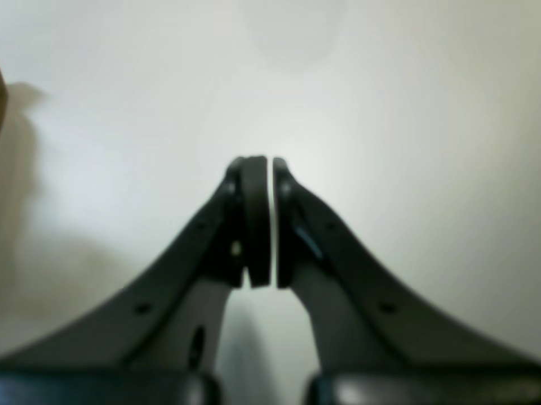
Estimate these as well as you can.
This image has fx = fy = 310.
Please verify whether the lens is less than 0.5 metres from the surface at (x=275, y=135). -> Yes.
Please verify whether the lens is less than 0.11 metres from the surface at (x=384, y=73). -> No.
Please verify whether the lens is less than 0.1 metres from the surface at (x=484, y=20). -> No.
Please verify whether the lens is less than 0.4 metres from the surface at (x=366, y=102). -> Yes.
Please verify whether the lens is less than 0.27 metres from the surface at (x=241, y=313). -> Yes.
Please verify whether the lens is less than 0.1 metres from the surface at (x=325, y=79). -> No.
